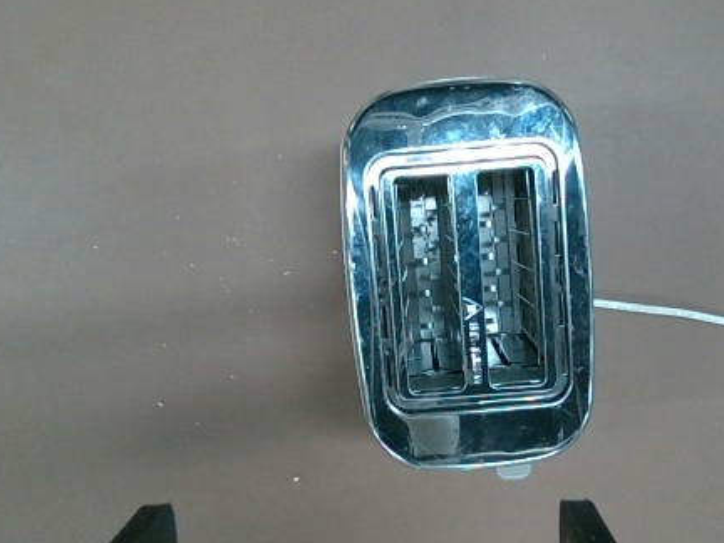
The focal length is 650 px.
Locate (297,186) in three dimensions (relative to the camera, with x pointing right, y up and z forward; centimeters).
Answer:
(-5.7, 7.6, 58.7)

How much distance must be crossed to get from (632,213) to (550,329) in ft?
0.70

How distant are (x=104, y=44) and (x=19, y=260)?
8.31 inches

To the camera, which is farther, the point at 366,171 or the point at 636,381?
the point at 636,381

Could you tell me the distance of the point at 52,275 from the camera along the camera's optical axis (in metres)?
0.61

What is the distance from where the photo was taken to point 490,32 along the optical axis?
1.831 feet

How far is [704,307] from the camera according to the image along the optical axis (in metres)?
0.57

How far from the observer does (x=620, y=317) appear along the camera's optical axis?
0.57 m

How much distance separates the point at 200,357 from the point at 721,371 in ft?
1.58

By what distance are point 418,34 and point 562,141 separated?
0.754ft

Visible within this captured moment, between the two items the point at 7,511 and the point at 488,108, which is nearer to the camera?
the point at 488,108

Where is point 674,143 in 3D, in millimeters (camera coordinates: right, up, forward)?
(277, 114, 554)

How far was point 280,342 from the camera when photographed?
1.980 feet

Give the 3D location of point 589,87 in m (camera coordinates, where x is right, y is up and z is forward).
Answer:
(0.199, 0.161, 0.555)

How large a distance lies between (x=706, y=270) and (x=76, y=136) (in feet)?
1.90

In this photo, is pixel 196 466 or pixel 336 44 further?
pixel 196 466

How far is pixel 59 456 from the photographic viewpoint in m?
0.63

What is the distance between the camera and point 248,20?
1.890ft

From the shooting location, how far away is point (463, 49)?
562mm

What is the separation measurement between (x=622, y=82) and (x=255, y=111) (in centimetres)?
32.4

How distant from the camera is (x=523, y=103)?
1.265ft

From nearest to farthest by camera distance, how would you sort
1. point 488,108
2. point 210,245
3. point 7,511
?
point 488,108
point 210,245
point 7,511

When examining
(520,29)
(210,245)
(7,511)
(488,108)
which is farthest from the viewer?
(7,511)
